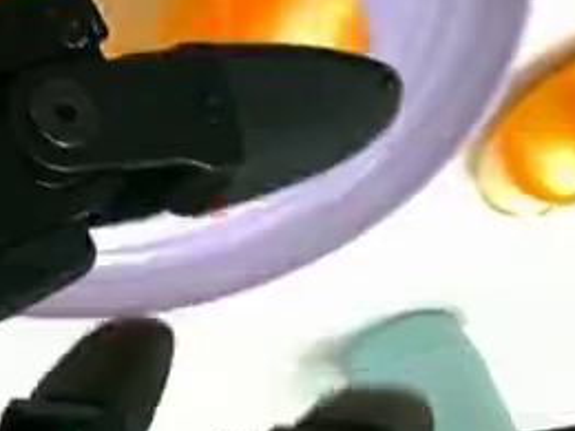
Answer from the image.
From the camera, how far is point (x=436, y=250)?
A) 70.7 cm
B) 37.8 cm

B) 37.8 cm

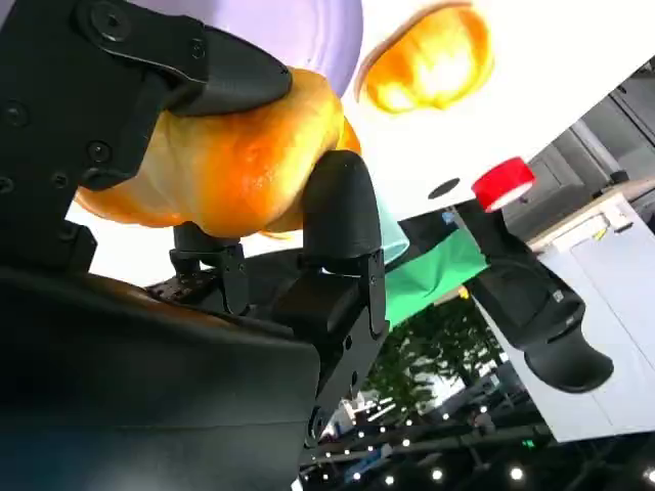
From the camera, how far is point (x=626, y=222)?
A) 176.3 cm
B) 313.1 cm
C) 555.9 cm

A) 176.3 cm

